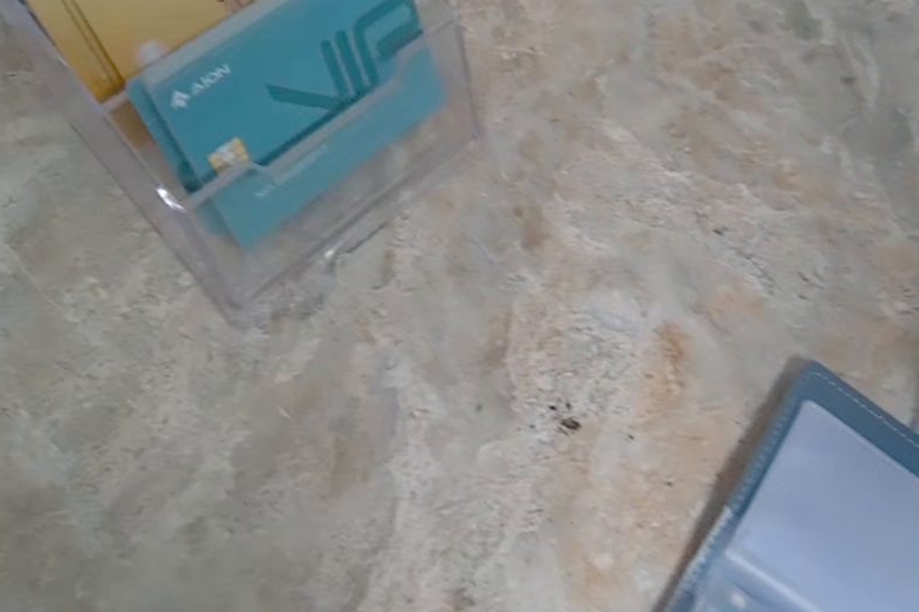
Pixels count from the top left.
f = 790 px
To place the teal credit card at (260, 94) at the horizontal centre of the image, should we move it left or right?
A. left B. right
B.
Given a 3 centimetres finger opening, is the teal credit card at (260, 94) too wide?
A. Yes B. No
A.
